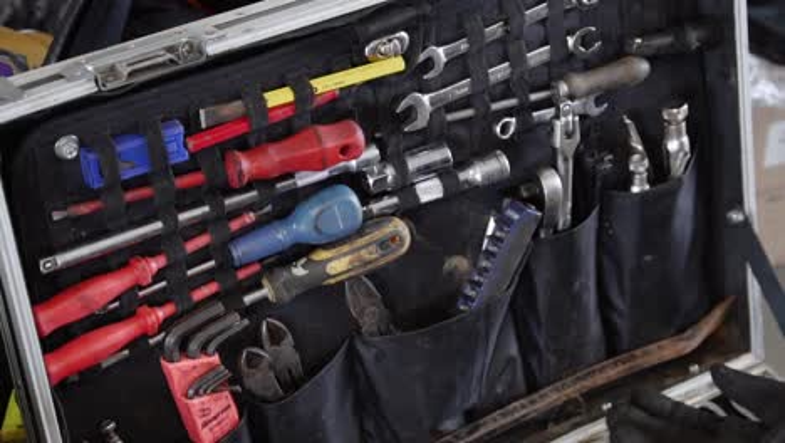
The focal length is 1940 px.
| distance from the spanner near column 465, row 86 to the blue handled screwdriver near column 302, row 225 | 0.17 meters |
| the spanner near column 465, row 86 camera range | 1.50 meters |
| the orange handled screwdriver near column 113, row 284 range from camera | 1.39 meters |
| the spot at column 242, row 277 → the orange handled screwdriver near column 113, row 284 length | 0.11 meters |
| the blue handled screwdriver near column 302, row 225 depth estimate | 1.45 meters |
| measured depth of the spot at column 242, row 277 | 1.46 meters |
